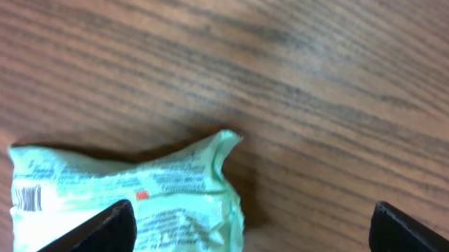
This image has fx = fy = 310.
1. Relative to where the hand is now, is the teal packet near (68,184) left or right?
left
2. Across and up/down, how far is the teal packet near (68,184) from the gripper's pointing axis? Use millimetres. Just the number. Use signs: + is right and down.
-90, 27
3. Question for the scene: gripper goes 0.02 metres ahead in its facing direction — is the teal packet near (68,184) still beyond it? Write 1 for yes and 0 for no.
1
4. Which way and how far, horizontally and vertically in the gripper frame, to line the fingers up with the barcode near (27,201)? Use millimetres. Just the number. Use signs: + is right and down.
-113, 37
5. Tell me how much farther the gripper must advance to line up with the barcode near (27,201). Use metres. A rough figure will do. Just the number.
0.05
